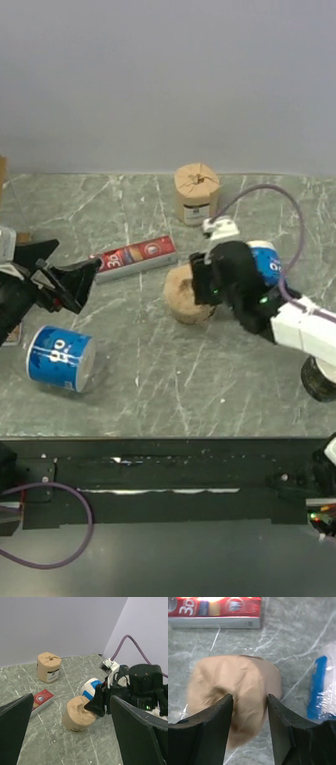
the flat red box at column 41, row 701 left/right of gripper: left
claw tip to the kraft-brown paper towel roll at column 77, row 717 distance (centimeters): 31.2
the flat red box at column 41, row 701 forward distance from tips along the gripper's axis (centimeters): 20.3
